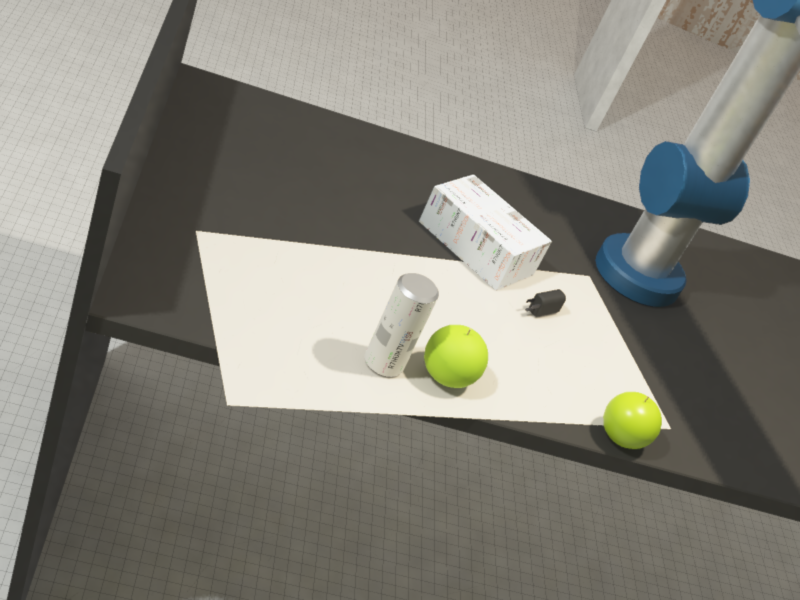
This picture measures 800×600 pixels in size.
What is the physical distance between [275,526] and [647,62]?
2872 millimetres

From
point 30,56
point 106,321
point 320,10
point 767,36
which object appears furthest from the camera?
point 320,10

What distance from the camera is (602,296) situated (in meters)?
1.730

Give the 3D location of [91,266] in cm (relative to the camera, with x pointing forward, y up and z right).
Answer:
(127.4, 3.7, -34.4)

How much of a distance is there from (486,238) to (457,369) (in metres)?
0.290

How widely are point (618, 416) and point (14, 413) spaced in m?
1.163

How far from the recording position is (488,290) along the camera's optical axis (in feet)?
5.378

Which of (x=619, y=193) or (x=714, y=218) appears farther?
(x=619, y=193)

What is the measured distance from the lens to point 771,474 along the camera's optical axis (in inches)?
60.78

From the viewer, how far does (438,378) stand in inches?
55.98

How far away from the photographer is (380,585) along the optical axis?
2.064m

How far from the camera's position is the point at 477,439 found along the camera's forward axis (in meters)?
2.443

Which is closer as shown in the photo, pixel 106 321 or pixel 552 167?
pixel 106 321

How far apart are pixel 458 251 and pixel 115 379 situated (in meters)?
0.869

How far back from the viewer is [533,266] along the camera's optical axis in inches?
66.27

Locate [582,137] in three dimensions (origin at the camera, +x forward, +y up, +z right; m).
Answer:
(3.687, 0.525, 0.590)

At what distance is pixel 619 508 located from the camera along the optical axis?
2433 mm
